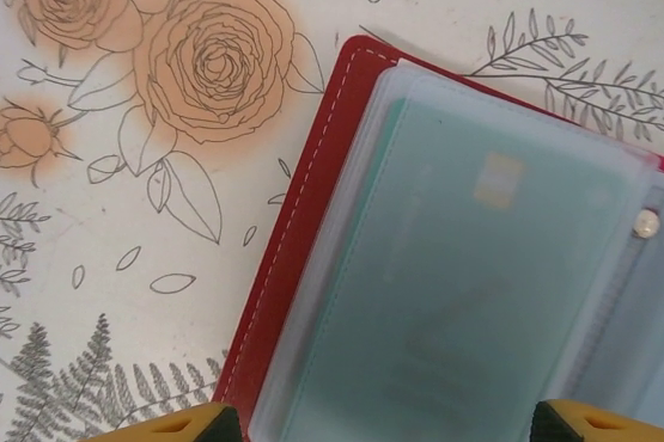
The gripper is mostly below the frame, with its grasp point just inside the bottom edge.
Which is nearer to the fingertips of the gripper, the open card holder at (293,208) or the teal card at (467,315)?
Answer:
the teal card
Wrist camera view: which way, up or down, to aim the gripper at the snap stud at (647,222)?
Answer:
up
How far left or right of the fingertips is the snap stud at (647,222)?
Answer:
6 centimetres to the right
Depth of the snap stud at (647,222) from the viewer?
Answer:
~11 centimetres
